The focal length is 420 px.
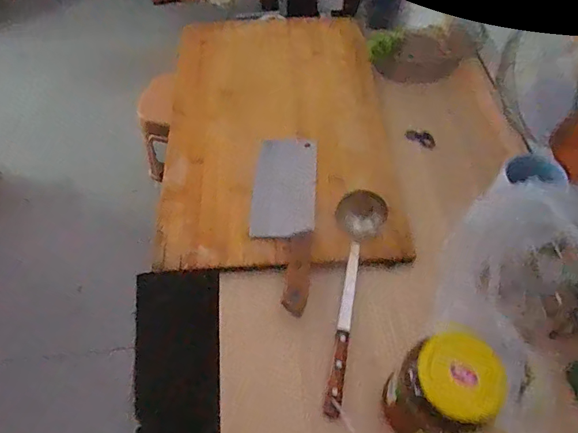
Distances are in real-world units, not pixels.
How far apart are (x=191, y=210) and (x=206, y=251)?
0.07 metres

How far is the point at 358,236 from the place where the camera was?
581 mm

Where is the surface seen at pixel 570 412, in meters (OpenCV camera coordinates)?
(0.307, 0.214, 0.459)

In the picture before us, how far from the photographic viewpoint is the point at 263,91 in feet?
2.55

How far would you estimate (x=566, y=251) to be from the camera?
0.48 m

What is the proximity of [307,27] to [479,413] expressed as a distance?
757 millimetres

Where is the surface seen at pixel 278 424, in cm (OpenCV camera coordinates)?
(-1.2, 24.2, 49.1)

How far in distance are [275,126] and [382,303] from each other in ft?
1.16

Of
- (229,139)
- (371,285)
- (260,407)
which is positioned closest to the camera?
(260,407)

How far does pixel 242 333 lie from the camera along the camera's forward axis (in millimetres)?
529

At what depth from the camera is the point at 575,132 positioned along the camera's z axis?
0.53 m

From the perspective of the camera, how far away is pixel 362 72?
2.602ft

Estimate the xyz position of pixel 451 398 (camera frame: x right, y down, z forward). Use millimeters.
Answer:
(134, 150, 347)

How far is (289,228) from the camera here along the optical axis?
0.59 m

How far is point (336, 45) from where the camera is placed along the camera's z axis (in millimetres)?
823

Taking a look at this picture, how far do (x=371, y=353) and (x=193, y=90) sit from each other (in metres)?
0.54

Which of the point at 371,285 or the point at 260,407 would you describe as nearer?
the point at 260,407

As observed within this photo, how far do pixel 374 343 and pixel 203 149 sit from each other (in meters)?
0.40

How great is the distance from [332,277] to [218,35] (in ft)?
1.87

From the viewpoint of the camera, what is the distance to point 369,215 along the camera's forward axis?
57.6 centimetres

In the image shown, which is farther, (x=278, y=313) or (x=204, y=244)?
(x=204, y=244)

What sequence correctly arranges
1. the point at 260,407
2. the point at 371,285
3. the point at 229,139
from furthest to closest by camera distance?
the point at 229,139 > the point at 371,285 > the point at 260,407
